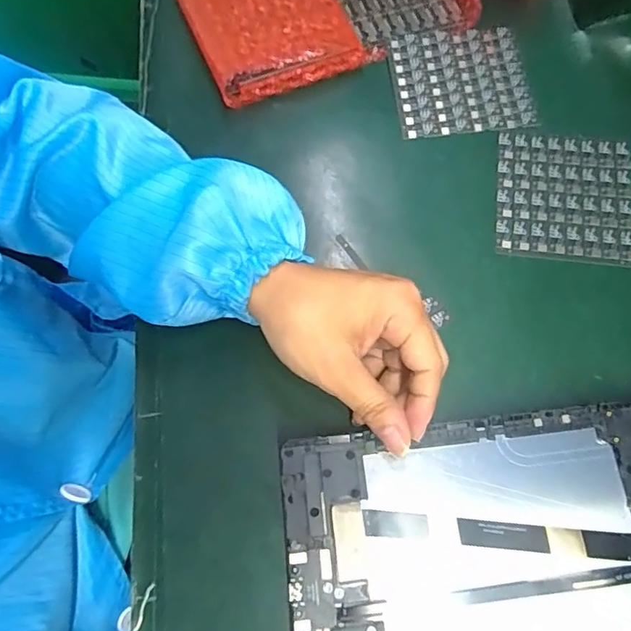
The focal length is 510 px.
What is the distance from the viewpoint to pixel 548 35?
42.3 centimetres

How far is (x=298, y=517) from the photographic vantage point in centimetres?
26.3

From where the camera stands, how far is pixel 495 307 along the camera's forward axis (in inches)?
13.07

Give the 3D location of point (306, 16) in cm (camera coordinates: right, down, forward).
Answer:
(-0.5, -22.5, 40.8)

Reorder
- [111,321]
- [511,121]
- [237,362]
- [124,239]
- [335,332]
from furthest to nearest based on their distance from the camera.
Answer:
1. [111,321]
2. [511,121]
3. [237,362]
4. [124,239]
5. [335,332]

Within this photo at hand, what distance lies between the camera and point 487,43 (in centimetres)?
41.6

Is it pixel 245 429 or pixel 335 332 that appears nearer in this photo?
pixel 335 332

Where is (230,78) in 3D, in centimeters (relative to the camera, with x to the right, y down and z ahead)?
(-6.0, -16.9, 38.9)

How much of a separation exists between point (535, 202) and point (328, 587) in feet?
0.935

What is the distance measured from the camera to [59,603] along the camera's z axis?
32.1 centimetres

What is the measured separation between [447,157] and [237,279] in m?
0.202

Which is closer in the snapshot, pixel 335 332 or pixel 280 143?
pixel 335 332

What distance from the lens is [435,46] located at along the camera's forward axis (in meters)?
0.414

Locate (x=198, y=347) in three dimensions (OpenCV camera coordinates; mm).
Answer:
(-73, 21, 330)

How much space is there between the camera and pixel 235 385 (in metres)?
0.322

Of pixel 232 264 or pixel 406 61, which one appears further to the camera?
pixel 406 61

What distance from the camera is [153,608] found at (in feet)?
0.894

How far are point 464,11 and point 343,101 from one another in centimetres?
13.1

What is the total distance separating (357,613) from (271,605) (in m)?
0.051

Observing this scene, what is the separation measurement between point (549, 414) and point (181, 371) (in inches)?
8.69

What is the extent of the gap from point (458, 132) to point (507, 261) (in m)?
0.111

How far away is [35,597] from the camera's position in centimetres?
30.8

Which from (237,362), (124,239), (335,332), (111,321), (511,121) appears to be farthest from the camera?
(111,321)
